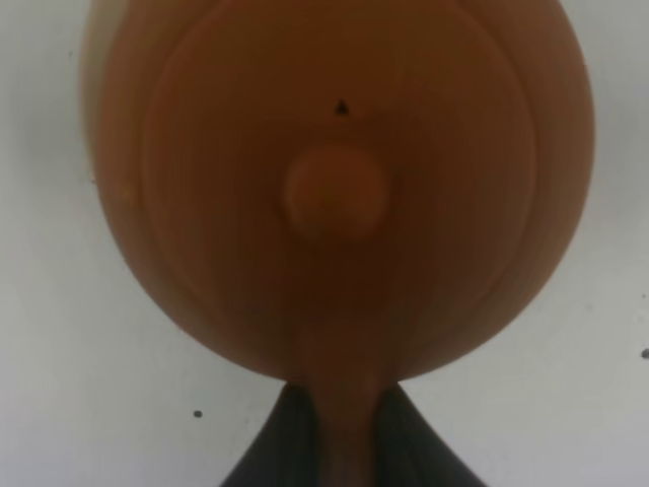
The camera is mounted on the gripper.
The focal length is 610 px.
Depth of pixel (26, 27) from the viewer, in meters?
0.172
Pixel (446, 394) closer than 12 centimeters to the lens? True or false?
false
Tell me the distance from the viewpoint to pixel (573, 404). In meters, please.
0.198
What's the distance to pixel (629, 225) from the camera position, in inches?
7.0
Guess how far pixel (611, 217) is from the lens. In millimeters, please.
178
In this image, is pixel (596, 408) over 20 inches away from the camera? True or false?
false
